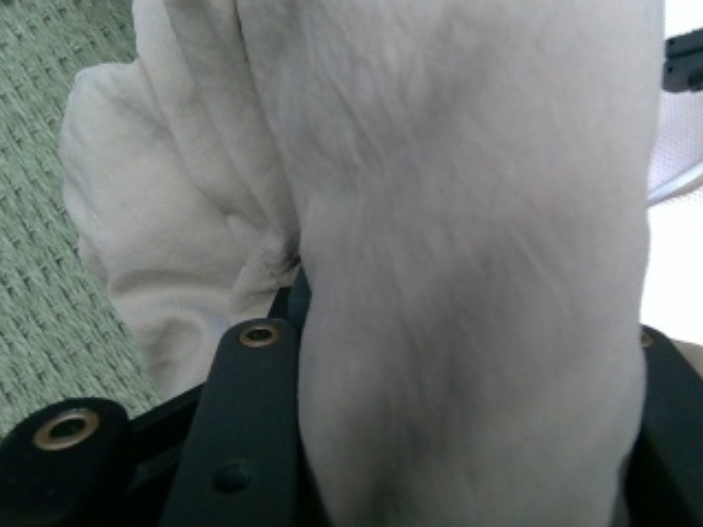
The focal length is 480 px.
**Question:** Is pixel 370,119 less than 200 mm away from where the picture was taken? (yes/no)
**Answer:** Yes

**Question:** is pixel 31,258 more distant from the lens than pixel 293,380
(yes/no)
**Answer:** Yes

**Question:** Work out how far pixel 695,174 is from the camera's viewpoint. (Unit: millimeters)
**Answer:** 282

**Question:** Need to know the nearer one: pixel 346,413 or pixel 3,337.
**Answer:** pixel 346,413

